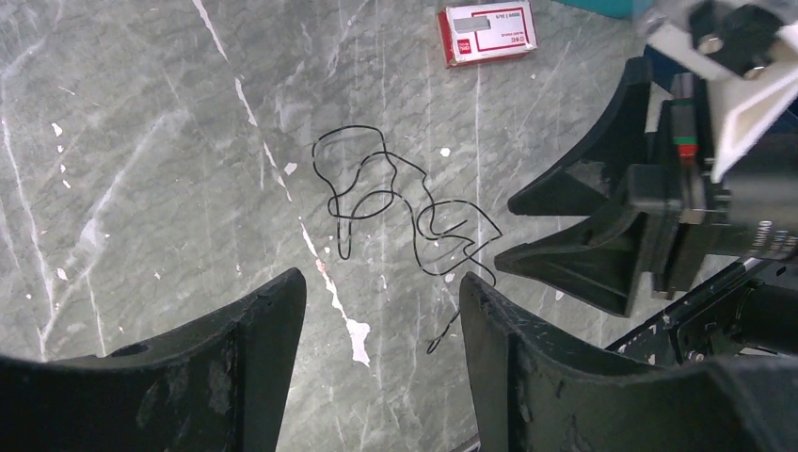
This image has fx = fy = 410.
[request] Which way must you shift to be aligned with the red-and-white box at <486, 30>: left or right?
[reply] right
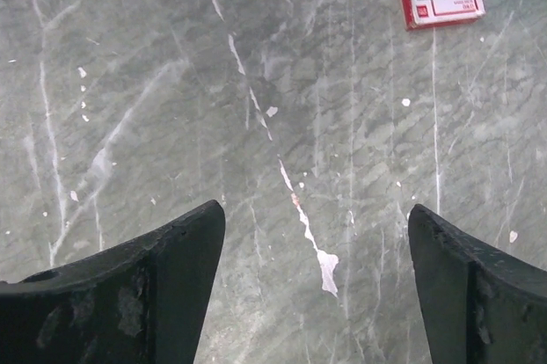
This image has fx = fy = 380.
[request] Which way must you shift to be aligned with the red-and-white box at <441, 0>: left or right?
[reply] right
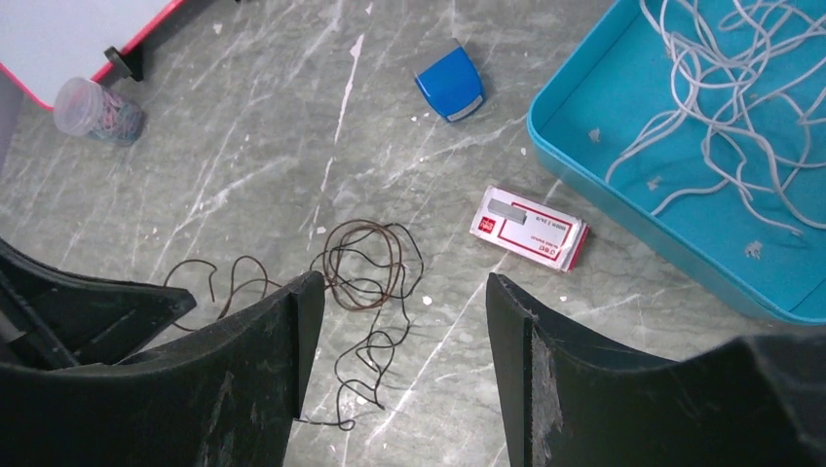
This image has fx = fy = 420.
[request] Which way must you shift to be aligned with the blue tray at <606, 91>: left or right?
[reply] right
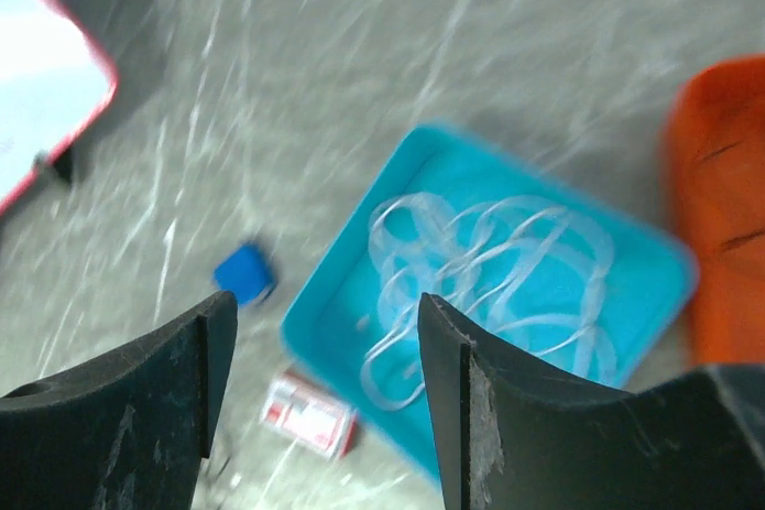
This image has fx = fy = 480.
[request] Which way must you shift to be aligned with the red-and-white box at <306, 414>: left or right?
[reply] left
